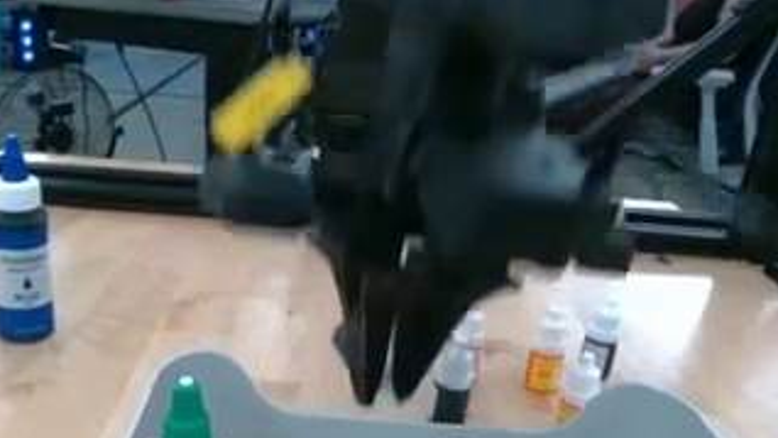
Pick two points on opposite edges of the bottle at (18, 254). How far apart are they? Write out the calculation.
True span ≈ 11.6 cm
Edges: (10, 135), (25, 340)
Span in pixels = √((25 - 10)² + (340 - 135)²) = 206 px
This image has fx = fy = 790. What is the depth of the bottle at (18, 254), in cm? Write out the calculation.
Depth = focal length × true span / span in pixels = 790 × 11.6 / 206 = 44.5 cm
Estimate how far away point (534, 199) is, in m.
0.254
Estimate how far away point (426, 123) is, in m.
0.274
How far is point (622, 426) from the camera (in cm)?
29.1
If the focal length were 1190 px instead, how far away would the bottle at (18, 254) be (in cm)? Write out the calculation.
Depth = focal length × true span / span in pixels = 1190 × 11.6 / 206 = 67.0 cm
